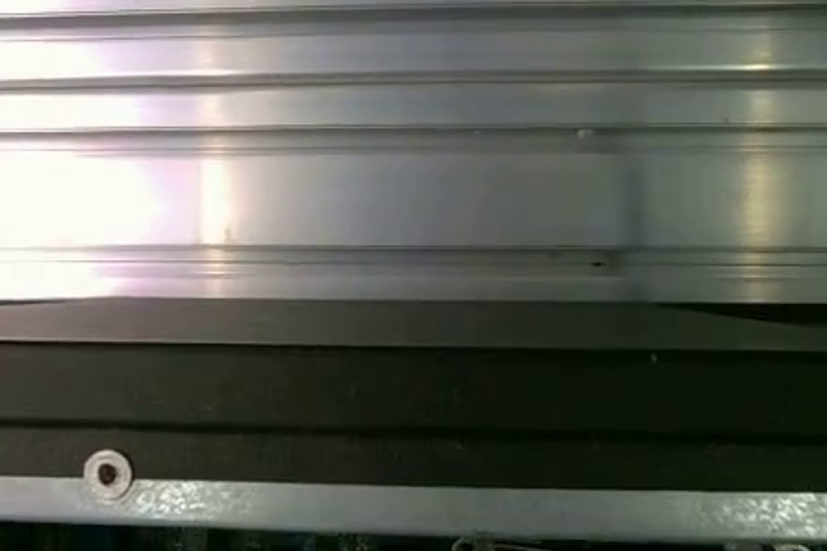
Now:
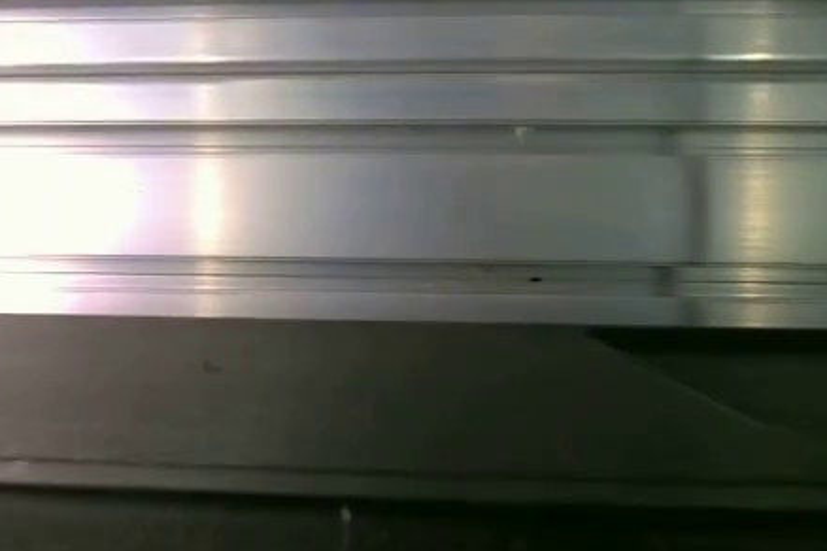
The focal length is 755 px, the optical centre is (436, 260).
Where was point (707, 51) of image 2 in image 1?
[726, 63]
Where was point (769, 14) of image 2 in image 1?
[786, 29]
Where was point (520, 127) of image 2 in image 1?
[573, 131]
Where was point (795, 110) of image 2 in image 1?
[808, 113]
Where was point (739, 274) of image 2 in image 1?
[760, 256]
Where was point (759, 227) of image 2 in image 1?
[778, 215]
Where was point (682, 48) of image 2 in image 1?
[711, 58]
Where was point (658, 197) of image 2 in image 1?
[689, 189]
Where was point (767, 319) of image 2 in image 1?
[784, 296]
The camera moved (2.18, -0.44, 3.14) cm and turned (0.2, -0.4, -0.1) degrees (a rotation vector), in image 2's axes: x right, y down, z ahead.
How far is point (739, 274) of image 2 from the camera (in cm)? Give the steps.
In image 1: (760, 256)
Lens distortion: small
With the camera's turn undone = (760, 256) rotated by (-0.2, 0.4, 0.1) degrees = (766, 259)
Disparity in x = 766 - 739 = 27 px
Pixels from centre = 766 - 436 = 330 px
Depth = (focal length * move right - pixels from centre * move ahead) / disparity = (755 * 2.18 - 330 * 3.14) / 27 = (1645.9 - 1036.2) / 27 = 609.7 / 27 = 22.6 cm
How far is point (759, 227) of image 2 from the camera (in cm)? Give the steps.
In image 1: (778, 215)
Lens distortion: small
With the camera's turn undone = (778, 215) rotated by (-0.2, 0.4, 0.1) degrees = (784, 218)
Disparity in x = 784 - 759 = 25 px
Pixels from centre = 784 - 436 = 348 px
Depth = (focal length * move right - pixels from centre * move ahead) / disparity = (755 * 2.18 - 348 * 3.14) / 25 = (1645.9 - 1092.72) / 25 = 553.18 / 25 = 22.1 cm
